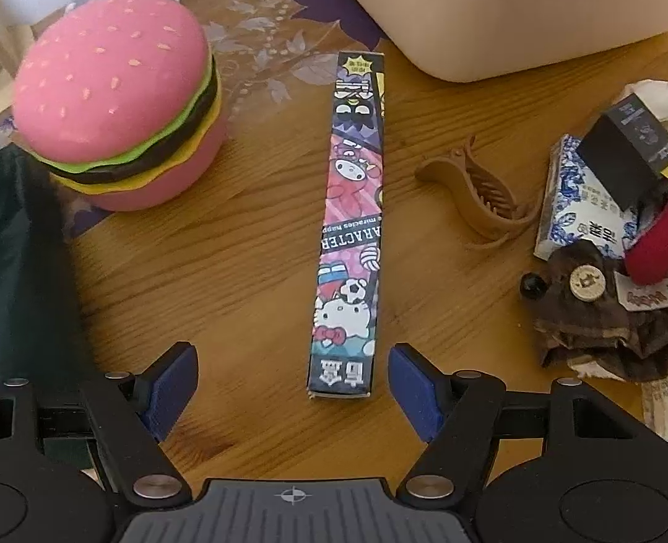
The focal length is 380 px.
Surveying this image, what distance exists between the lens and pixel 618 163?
0.15 metres

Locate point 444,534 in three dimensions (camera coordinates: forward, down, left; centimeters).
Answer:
(4.8, 4.2, -1.9)

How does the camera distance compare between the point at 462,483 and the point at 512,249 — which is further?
the point at 512,249

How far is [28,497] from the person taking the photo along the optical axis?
0.04 metres

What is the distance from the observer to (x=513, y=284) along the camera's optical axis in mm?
177

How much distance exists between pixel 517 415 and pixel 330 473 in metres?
0.09

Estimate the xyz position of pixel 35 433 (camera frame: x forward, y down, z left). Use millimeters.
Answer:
(59, 37, 64)

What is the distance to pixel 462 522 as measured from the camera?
0.05m

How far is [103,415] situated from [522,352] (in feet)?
0.56

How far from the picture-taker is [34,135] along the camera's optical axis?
0.11 meters

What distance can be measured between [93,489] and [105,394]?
1.37 inches

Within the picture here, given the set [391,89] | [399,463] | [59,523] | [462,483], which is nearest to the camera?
[59,523]

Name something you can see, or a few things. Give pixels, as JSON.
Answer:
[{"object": "blue-white tissue pack", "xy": [569, 208]}, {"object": "long cartoon-print box", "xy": [349, 221]}, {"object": "round wooden table", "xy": [234, 270]}]

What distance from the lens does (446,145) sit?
0.20 meters

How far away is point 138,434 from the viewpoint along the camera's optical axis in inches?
2.63

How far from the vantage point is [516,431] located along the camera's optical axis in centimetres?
8.6

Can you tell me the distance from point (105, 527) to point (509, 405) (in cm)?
9.1

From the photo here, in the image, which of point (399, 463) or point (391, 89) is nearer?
point (399, 463)
